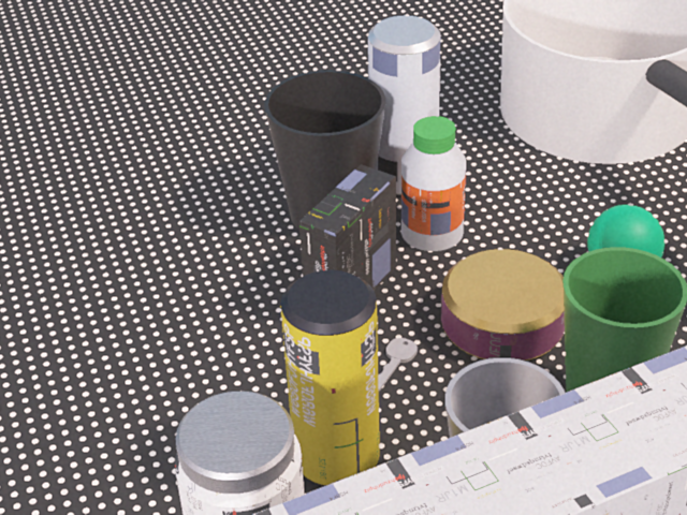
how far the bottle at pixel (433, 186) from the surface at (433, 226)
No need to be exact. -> 4 centimetres
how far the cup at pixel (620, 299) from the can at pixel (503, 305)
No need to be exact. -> 8 centimetres
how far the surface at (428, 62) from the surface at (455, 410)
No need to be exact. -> 30 centimetres
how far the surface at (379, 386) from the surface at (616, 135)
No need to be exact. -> 31 centimetres
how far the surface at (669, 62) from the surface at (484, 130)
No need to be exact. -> 17 centimetres
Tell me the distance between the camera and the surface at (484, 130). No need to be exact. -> 103 centimetres
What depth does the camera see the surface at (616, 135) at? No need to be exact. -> 97 centimetres
